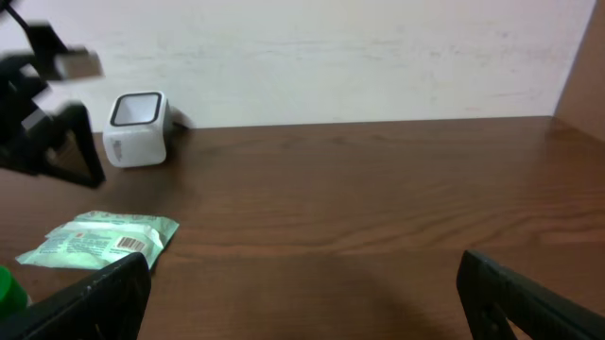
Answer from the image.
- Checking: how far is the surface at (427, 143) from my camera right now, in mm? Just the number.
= 524
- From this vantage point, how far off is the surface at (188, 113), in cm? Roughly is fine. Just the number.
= 59
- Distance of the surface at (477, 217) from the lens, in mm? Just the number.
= 361
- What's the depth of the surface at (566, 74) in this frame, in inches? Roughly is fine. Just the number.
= 22
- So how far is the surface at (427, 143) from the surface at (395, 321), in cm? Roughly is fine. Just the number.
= 35
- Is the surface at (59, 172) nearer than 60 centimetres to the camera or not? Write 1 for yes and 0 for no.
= 1
